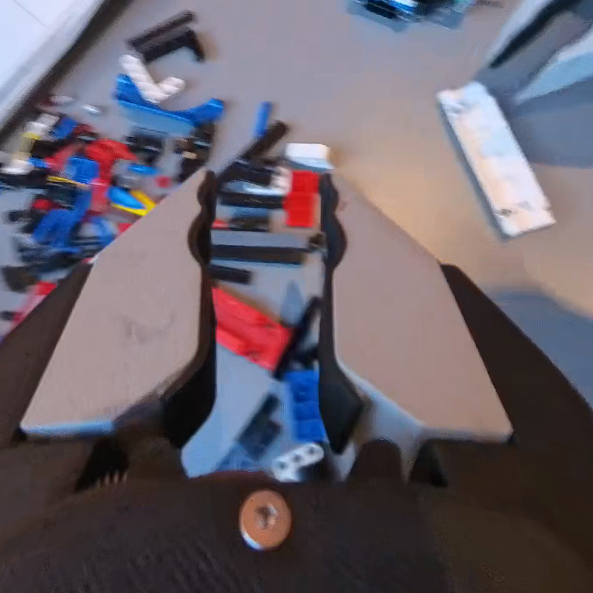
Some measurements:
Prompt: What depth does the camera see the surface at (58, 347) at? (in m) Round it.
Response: About 0.08 m.

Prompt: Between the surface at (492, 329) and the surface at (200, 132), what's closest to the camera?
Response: The surface at (492, 329).

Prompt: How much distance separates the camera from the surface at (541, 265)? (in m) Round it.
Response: About 0.24 m.

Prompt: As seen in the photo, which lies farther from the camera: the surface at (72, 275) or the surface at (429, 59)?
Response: The surface at (429, 59).

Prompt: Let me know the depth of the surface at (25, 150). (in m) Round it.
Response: About 0.25 m.

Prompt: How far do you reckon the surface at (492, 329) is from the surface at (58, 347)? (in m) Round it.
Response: About 0.08 m.

